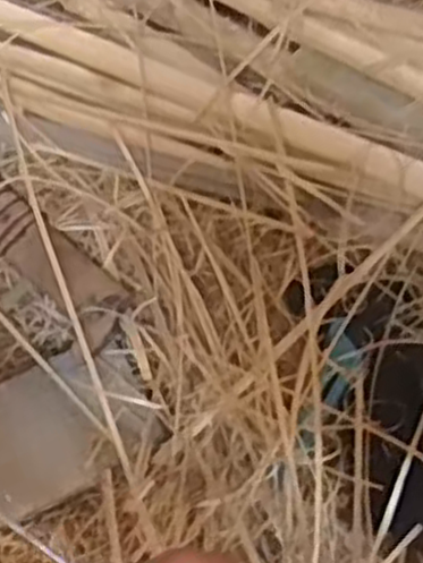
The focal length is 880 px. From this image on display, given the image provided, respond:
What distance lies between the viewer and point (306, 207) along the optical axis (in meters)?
0.70

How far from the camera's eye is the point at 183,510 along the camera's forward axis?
65.8 centimetres

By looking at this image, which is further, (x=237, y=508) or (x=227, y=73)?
(x=227, y=73)

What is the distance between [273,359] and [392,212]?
0.15 metres

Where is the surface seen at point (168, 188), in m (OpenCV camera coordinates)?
(-0.036, -0.076, 0.735)

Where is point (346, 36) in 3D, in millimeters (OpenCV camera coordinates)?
(105, -190, 710)

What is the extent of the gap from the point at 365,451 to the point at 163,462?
153mm

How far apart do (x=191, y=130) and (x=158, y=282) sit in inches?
4.98

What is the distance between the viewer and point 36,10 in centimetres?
78.5

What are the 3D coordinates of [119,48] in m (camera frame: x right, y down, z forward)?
(-0.078, -0.195, 0.756)

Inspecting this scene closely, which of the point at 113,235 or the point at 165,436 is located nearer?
the point at 165,436

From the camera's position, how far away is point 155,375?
2.411 ft

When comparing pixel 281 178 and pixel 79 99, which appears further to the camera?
pixel 79 99

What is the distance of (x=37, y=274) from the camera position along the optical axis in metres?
0.74

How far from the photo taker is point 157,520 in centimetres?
65.2

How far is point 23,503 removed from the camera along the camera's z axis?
0.67 meters

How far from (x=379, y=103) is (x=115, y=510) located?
385 millimetres

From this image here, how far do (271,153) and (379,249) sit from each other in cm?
11.1

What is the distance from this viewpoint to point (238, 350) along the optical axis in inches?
27.54

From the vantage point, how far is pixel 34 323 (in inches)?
29.46

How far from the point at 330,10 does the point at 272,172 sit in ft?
0.47
